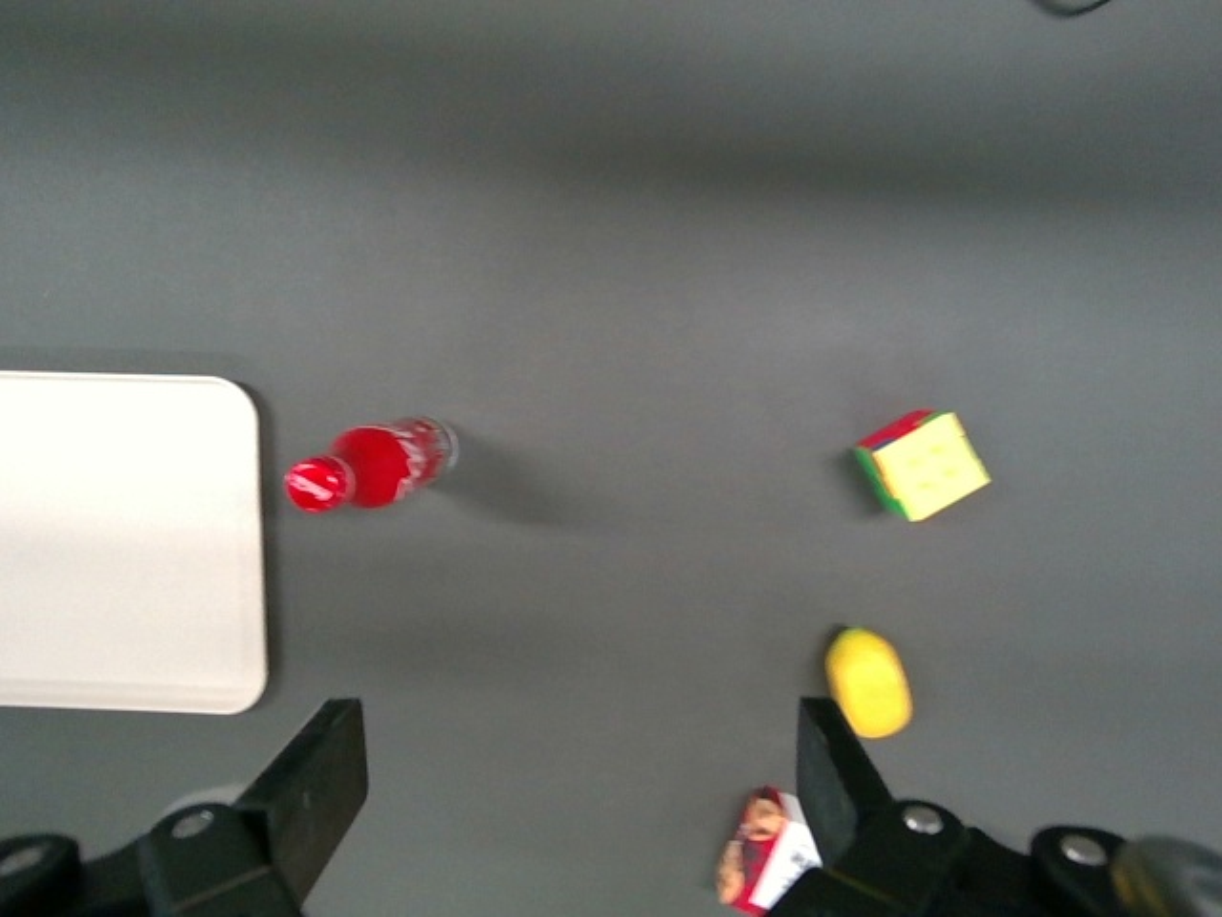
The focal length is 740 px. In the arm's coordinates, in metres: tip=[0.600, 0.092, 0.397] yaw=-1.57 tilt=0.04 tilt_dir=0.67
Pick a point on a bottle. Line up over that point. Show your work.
Bottle: pixel (375, 467)
Where the gripper would land: (622, 476)
Offset right in the picture ≈ -0.133 m
Offset up in the picture ≈ 0.026 m
Picture right, in the arm's axes = (cos(yaw), sin(yaw)) = (cos(-1.57), sin(-1.57)) = (0.001, -1.000)
Picture up, in the arm's axes = (-sin(yaw), cos(yaw)) = (1.000, 0.001)
Move = offset right × picture right + offset up × picture up = -0.133 × (0.001, -1.000) + 0.026 × (1.000, 0.001) = (0.026, 0.133) m
Goal = tip + move = (0.600, 0.092) + (0.026, 0.133) = (0.626, 0.225) m
Length of the move = √(0.026² + 0.133²) = 0.136 m
Lined up before moving (within 0.02 m)? 0.136 ≥ 0.02, so no
